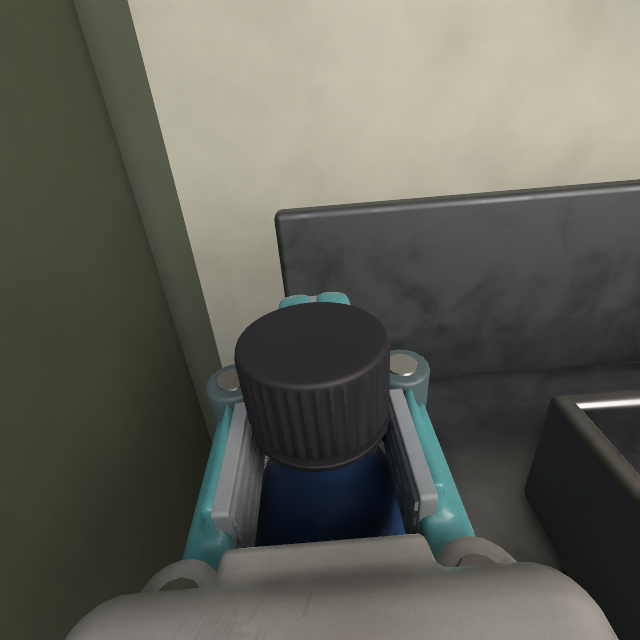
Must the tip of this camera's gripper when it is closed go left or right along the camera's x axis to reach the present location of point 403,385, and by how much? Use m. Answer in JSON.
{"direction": "right", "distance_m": 0.022}

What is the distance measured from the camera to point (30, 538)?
2.014 feet

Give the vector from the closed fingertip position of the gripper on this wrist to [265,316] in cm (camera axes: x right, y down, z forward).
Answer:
(-1.2, -0.8, -4.4)

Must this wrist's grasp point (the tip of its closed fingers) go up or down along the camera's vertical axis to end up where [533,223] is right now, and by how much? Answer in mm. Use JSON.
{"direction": "up", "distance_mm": 116}

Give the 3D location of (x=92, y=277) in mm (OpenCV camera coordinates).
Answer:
(-502, -94, 830)

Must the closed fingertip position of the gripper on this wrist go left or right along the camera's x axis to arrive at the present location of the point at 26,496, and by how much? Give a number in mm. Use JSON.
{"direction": "left", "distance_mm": 477}

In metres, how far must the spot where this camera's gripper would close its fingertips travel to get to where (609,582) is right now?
0.289

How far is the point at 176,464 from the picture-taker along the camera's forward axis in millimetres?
1183

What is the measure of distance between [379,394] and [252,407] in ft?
0.087

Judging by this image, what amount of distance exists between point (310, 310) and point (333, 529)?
5.3cm

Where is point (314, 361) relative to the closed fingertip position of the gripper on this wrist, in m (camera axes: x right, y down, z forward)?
(0.000, 0.001, -0.062)

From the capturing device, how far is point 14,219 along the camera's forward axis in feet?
2.070

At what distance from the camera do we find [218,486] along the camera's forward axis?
0.253ft

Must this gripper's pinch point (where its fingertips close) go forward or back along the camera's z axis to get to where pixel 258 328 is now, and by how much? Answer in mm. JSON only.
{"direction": "back", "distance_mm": 49}

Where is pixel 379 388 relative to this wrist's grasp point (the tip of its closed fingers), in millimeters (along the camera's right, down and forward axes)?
(13, 7, -59)

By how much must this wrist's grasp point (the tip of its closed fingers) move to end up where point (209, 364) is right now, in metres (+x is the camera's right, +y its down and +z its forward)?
(-0.392, 0.151, 1.200)

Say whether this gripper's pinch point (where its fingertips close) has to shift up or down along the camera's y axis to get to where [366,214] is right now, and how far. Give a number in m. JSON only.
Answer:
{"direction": "up", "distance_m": 0.124}

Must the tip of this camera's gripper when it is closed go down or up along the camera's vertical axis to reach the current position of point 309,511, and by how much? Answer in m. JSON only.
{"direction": "down", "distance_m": 0.039}

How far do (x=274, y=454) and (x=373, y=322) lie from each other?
3.7 cm

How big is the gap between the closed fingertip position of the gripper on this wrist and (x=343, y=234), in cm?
31.0
